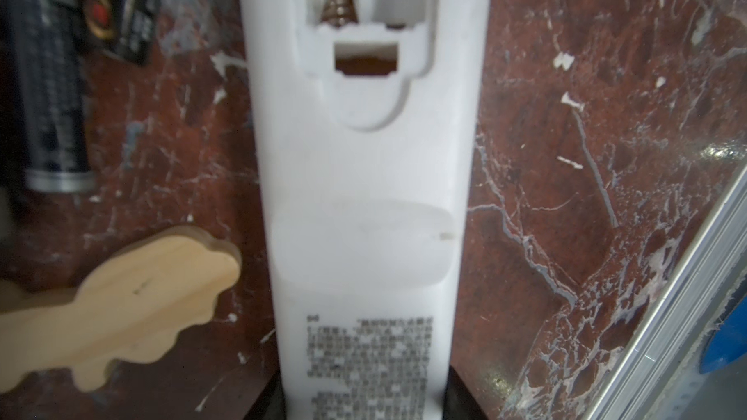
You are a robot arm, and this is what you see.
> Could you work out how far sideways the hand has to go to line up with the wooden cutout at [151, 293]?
left by 51 mm
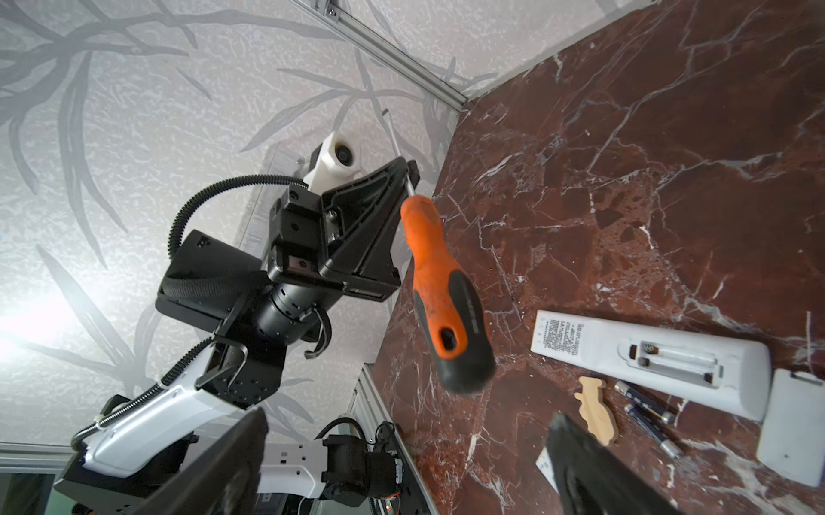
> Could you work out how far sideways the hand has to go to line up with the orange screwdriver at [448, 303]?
right by 20 mm
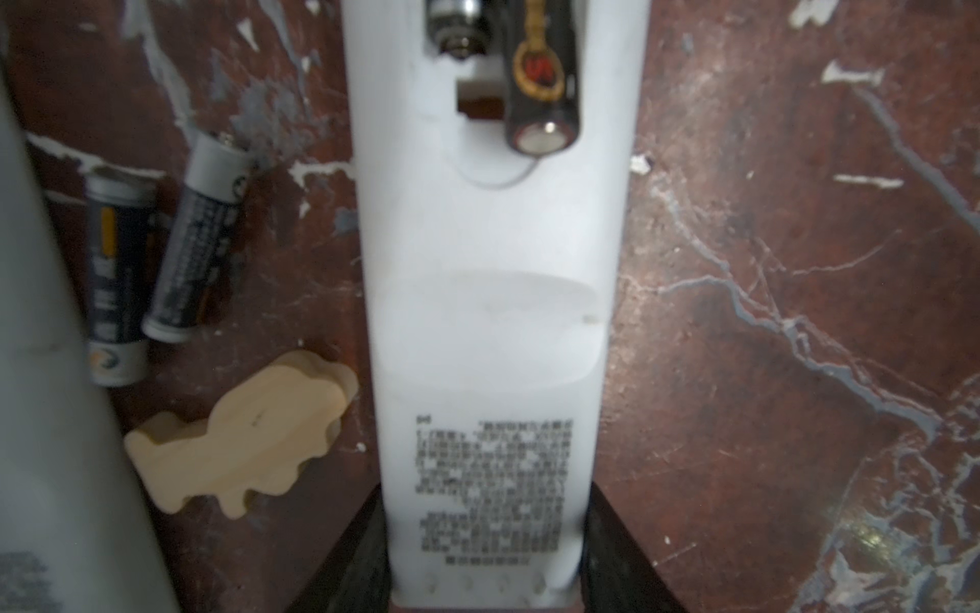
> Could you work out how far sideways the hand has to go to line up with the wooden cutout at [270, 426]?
left by 50 mm
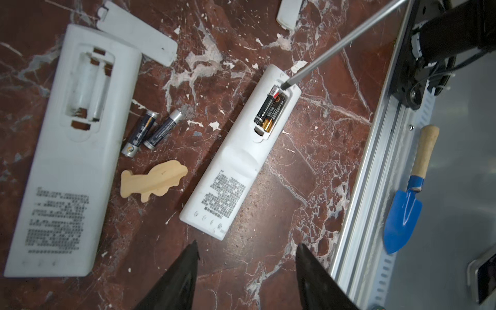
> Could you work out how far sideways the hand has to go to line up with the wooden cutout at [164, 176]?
left by 76 mm
